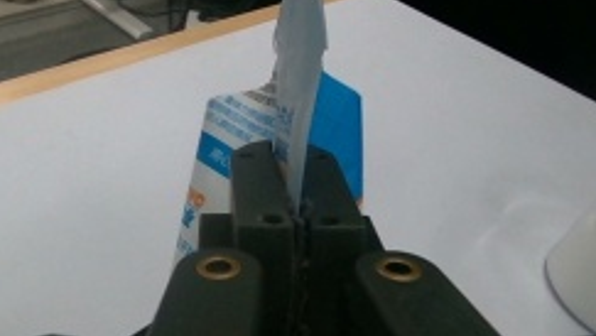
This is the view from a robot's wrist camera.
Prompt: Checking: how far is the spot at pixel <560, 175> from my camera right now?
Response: It's roughly 42.1 centimetres from the lens.

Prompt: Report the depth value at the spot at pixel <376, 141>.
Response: It's roughly 39.8 centimetres from the lens.

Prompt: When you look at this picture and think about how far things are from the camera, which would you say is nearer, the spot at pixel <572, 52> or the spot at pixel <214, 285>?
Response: I'd say the spot at pixel <214, 285>.

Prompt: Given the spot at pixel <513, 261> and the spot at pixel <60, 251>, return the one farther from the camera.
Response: The spot at pixel <513, 261>.

